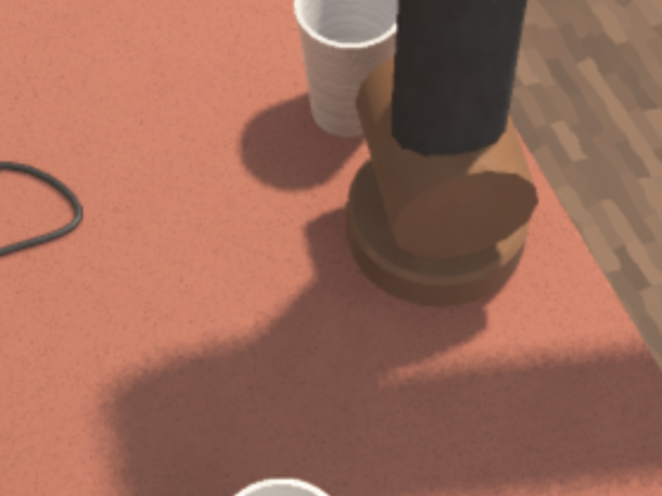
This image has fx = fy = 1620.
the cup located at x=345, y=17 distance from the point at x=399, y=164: 17.4 cm
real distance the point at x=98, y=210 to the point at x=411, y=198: 24.9 cm
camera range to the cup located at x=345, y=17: 110.3 cm
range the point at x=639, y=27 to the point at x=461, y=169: 122.7 cm
